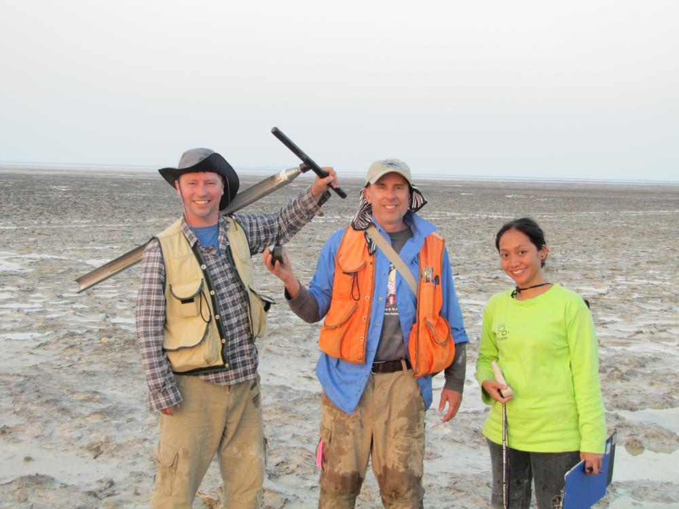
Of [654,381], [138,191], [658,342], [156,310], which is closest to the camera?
[156,310]

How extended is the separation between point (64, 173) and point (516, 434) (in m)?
65.9

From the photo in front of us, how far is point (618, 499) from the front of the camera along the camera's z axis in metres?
4.02

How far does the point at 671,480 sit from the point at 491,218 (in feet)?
61.4

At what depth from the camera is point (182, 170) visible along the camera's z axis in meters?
3.13

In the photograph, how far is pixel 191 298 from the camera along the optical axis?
3.04m

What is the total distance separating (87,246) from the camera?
523 inches

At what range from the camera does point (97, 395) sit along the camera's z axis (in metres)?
5.49

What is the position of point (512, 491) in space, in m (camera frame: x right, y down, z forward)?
(0.86, 1.17, 3.16)

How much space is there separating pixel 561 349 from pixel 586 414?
1.03 feet

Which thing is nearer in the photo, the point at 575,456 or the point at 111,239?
the point at 575,456

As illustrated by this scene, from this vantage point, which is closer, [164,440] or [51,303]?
[164,440]

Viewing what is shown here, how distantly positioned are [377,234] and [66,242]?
39.1 feet

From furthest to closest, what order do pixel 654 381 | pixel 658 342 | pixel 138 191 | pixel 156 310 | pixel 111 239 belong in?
pixel 138 191
pixel 111 239
pixel 658 342
pixel 654 381
pixel 156 310

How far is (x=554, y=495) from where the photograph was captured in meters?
3.02

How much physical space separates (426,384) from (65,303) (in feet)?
21.8

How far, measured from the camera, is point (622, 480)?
4258mm

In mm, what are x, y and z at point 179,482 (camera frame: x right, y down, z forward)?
(-767, 1096, 3070)

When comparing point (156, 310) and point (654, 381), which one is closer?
point (156, 310)

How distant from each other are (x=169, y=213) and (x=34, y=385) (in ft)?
51.4

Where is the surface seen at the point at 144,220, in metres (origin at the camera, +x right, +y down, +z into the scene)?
(-5.65, -1.00, 18.58)

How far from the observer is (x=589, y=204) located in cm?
3347

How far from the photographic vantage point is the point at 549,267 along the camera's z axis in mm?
11961
